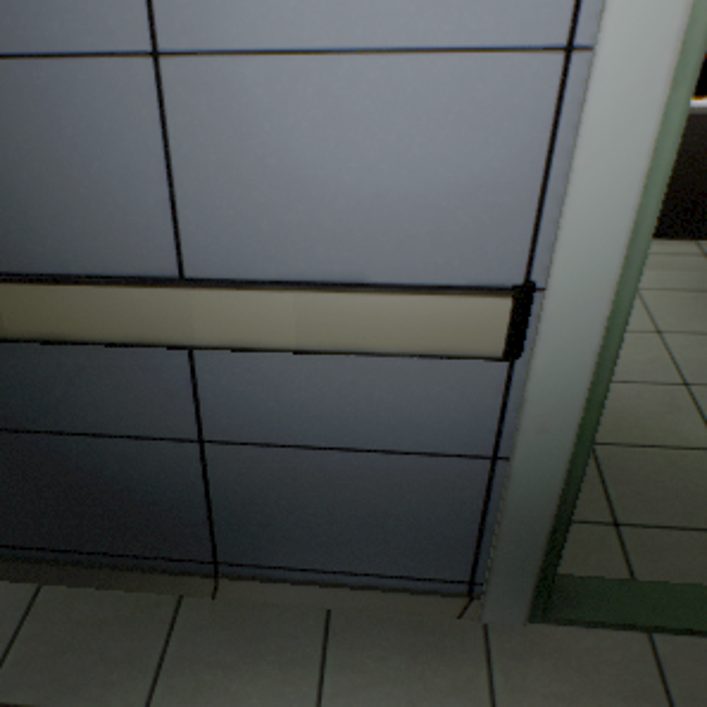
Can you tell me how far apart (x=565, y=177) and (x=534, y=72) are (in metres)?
0.22

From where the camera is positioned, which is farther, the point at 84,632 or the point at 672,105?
the point at 84,632

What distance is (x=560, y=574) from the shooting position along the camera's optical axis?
101 inches

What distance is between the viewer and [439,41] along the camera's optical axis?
1.63 meters

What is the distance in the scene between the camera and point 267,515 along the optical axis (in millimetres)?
2252

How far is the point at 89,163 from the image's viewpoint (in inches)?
69.4

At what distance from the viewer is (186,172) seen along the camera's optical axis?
69.5 inches

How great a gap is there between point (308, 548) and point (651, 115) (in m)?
1.43

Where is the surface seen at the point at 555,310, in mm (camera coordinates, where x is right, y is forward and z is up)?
(451, 1859, 78)

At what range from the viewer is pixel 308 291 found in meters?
1.84

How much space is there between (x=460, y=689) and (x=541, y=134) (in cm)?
149

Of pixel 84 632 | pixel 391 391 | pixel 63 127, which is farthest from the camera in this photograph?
pixel 84 632

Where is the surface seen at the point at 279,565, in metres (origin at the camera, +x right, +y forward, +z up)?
(-0.24, 2.35, -0.69)

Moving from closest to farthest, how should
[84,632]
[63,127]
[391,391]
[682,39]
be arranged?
[682,39], [63,127], [391,391], [84,632]

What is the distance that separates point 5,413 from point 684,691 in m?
2.13

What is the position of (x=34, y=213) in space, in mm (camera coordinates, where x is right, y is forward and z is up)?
(-769, 1824, 323)

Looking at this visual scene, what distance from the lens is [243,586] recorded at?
2.38 meters

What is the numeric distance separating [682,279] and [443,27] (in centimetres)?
349

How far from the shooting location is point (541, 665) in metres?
2.26

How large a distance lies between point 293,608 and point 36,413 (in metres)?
1.03

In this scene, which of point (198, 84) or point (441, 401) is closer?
point (198, 84)

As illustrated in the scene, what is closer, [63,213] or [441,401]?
[63,213]

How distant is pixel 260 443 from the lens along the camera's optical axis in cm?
212
